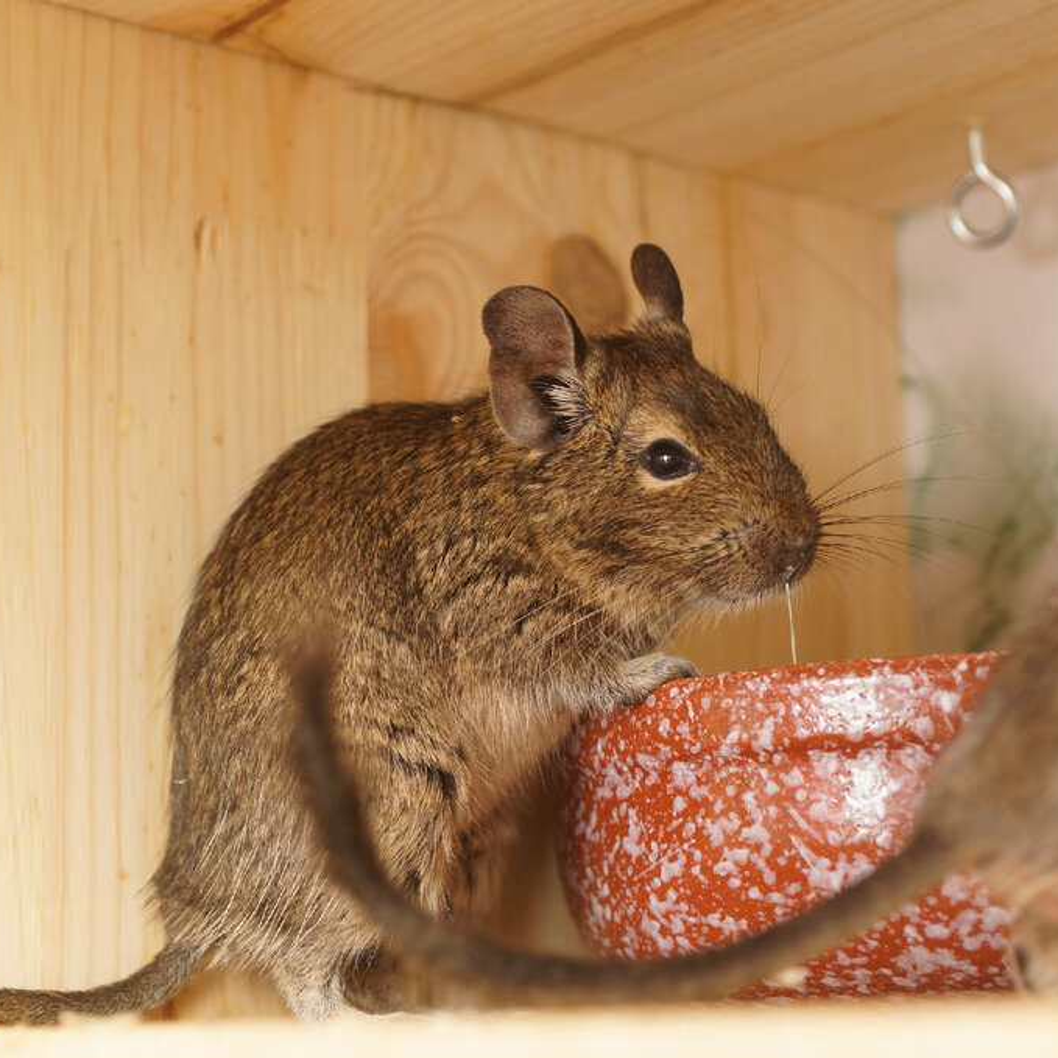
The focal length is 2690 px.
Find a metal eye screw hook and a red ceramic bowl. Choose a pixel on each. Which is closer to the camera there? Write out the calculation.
Metal eye screw hook: at (993, 186), depth ~ 48.2 cm
Red ceramic bowl: at (778, 818), depth ~ 36.6 cm
Comparison: 36.6 < 48.2
Closer to the camera: red ceramic bowl
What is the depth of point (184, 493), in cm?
43.6
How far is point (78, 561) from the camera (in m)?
0.423
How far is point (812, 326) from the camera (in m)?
0.516
